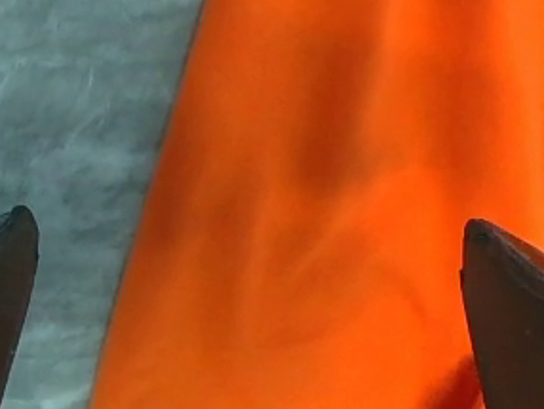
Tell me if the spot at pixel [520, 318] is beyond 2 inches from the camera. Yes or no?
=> Yes.
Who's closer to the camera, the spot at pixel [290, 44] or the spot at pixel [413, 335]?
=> Looks like the spot at pixel [290, 44].
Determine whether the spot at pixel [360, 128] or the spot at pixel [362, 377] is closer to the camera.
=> The spot at pixel [360, 128].
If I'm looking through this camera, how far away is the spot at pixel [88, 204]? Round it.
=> Maybe 7 inches.
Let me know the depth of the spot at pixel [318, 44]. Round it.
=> Approximately 7 inches.
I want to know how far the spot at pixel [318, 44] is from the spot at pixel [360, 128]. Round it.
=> Roughly 1 inch.
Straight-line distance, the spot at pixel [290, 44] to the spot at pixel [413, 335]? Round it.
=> It comes to 4 inches.
